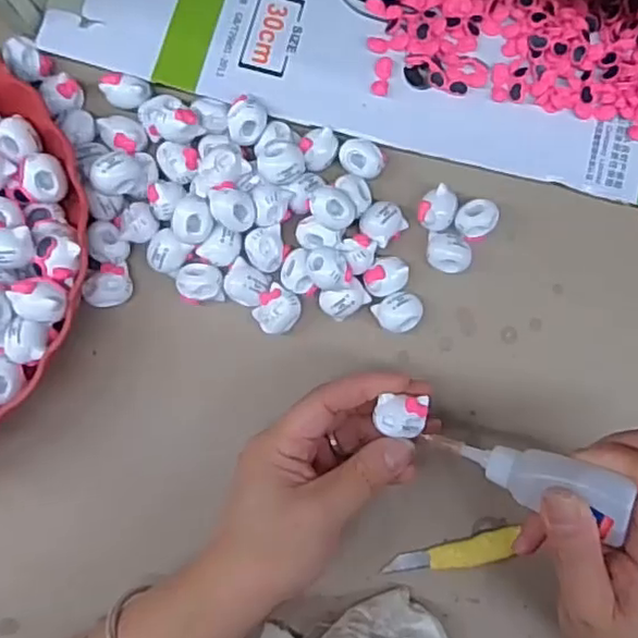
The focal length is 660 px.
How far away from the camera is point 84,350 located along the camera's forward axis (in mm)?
399

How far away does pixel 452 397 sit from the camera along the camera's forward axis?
0.375m

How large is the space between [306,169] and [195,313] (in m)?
0.109

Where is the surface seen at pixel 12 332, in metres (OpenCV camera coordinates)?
(-0.151, 0.006, 0.353)

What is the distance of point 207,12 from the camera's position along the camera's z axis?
399 millimetres

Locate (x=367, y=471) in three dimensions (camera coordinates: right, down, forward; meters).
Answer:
(0.025, 0.073, 0.317)

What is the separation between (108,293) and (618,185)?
29.7 centimetres

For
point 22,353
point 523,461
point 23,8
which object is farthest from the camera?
point 23,8

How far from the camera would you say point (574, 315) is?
0.375 metres

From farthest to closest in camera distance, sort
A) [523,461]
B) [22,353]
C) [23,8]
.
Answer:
[23,8] → [22,353] → [523,461]

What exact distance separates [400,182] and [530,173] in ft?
0.254

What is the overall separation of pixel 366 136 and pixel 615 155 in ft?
0.484

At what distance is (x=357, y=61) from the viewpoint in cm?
38.7

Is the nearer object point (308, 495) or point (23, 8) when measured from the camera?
point (308, 495)

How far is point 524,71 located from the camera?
0.374m

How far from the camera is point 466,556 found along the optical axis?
357mm

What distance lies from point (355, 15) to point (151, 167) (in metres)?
0.149

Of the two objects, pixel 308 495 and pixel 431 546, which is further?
pixel 431 546

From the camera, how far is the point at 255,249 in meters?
0.371

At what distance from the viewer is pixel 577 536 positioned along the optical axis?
0.849 feet

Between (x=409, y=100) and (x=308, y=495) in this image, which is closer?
(x=308, y=495)

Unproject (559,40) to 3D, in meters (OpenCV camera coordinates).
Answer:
(0.142, -0.163, 0.369)

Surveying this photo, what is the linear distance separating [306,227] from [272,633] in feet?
0.727
